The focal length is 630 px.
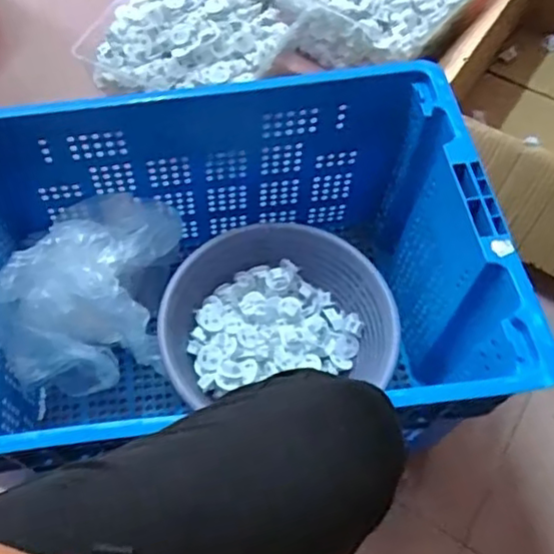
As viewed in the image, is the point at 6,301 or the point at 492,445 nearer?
the point at 6,301

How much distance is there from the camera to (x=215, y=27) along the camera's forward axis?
3.359 feet

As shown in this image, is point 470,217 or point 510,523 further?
point 510,523

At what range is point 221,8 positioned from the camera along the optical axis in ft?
3.448

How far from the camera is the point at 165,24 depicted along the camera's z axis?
1007 mm

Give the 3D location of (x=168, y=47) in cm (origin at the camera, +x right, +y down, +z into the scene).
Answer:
(-17.5, -36.9, 99.8)

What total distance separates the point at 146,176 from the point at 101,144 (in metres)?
0.082

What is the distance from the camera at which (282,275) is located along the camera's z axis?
0.883 metres

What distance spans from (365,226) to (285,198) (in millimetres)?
141

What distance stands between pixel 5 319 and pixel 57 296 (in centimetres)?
6.6

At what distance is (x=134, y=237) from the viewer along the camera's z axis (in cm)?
78.6

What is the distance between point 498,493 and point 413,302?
0.275 meters

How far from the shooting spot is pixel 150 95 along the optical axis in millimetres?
718

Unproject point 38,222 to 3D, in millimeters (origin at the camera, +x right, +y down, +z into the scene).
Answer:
(-332, -75, 848)

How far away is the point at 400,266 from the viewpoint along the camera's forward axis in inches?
34.32

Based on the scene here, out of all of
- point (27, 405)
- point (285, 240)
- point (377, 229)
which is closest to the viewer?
point (27, 405)

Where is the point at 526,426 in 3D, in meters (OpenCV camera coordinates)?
(0.324, 0.196, 0.876)

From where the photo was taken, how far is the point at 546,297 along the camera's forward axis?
97.6 centimetres

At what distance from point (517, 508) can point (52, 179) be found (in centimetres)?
73.9

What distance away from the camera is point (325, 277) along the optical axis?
89.8 centimetres

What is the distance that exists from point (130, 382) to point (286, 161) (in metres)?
0.369

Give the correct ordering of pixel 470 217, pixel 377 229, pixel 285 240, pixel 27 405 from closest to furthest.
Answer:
pixel 470 217, pixel 27 405, pixel 285 240, pixel 377 229

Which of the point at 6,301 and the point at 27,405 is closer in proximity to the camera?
the point at 6,301
